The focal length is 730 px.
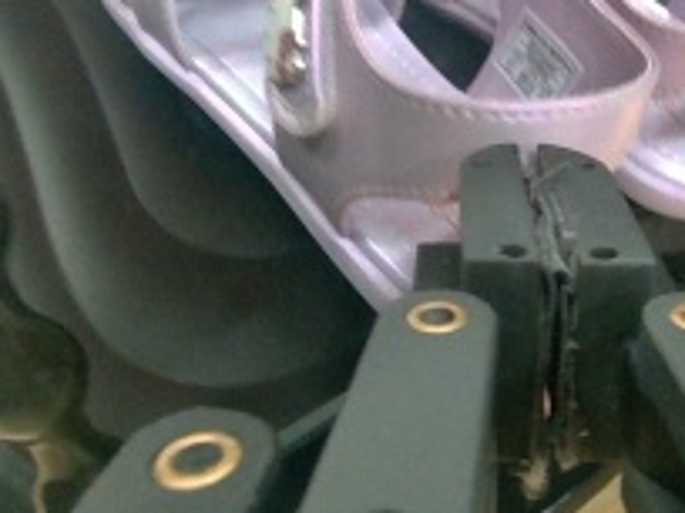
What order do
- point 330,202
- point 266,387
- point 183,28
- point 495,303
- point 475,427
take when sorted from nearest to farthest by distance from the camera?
1. point 475,427
2. point 495,303
3. point 330,202
4. point 266,387
5. point 183,28

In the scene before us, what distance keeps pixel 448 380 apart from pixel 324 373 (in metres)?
0.097

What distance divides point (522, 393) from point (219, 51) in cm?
12.8

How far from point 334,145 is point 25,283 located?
0.249ft

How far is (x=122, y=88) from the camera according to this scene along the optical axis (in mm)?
191

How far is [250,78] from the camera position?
17.5cm

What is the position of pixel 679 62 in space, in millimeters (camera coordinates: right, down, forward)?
(70, -41, 141)

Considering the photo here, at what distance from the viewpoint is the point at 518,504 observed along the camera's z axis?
0.230 meters

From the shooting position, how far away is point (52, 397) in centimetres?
11.2

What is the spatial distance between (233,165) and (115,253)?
0.034 meters

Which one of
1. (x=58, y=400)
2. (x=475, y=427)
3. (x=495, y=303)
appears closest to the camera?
(x=475, y=427)

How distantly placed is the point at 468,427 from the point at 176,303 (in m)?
0.116

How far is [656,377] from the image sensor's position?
0.218 feet

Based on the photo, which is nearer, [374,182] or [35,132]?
[374,182]

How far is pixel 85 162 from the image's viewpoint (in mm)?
181

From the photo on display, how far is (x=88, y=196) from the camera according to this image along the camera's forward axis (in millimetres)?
177

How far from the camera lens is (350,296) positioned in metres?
0.171

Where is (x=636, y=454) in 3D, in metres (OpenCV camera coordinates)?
(0.032, 0.022, 0.076)

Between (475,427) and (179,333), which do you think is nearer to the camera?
(475,427)

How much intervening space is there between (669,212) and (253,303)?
4.04 inches

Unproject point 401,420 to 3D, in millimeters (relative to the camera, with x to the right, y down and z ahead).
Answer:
(5, 14, 63)

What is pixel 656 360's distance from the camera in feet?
0.219

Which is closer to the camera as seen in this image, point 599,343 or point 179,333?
point 599,343
